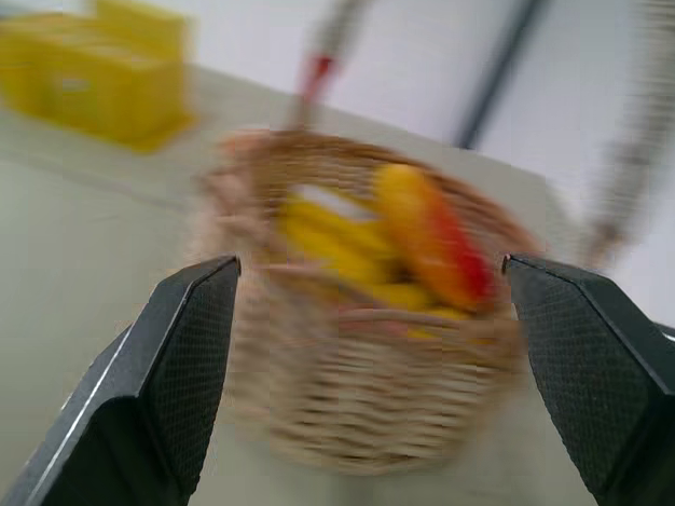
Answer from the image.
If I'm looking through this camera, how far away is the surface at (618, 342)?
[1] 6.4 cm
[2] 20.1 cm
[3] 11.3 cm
[1]
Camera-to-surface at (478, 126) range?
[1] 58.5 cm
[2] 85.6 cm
[2]
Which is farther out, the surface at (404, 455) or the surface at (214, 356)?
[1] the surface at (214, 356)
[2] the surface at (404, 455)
[2]
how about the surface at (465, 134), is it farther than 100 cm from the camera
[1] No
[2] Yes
[1]
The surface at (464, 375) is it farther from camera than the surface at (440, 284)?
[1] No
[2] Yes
[1]
